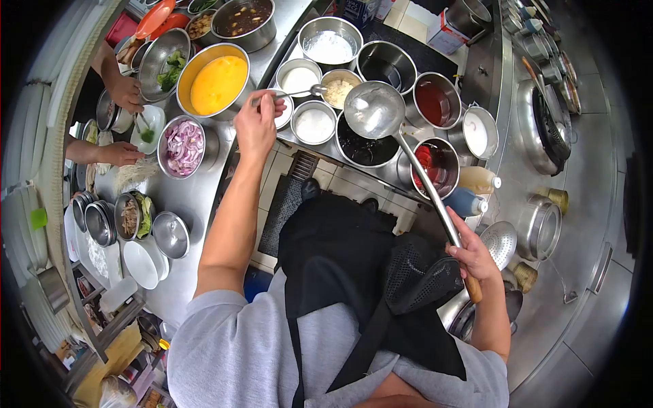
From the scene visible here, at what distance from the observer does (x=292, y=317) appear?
0.205 meters

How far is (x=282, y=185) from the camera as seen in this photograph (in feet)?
4.542

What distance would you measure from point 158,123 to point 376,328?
74.4 cm

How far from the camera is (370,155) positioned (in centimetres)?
57.2

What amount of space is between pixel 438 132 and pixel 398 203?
839mm

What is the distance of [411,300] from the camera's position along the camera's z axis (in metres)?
0.210

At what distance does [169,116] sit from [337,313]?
0.659 metres

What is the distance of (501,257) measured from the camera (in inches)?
26.16

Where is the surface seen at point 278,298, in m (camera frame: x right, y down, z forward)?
(-0.052, 0.111, 0.233)

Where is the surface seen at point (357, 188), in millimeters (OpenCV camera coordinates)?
(235, -123, 1388)

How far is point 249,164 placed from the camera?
1.052ft

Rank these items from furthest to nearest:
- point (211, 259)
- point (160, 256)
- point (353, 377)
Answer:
point (160, 256) > point (211, 259) > point (353, 377)

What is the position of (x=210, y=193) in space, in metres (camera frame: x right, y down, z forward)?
(-0.320, -0.037, 0.539)

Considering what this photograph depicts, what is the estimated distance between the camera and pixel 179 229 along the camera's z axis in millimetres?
553

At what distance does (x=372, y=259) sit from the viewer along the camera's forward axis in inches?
13.17

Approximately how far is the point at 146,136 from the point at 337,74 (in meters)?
0.645

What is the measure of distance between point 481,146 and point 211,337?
84.6 cm

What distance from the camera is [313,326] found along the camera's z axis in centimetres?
19.7

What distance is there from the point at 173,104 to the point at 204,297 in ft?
1.813

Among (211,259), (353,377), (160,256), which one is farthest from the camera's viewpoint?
(160,256)

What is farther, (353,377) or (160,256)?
(160,256)
